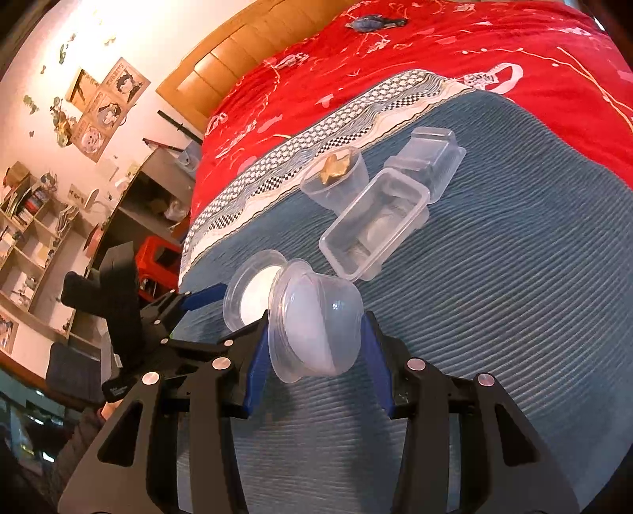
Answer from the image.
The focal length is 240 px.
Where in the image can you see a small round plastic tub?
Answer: (317, 320)
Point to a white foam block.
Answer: White foam block not found
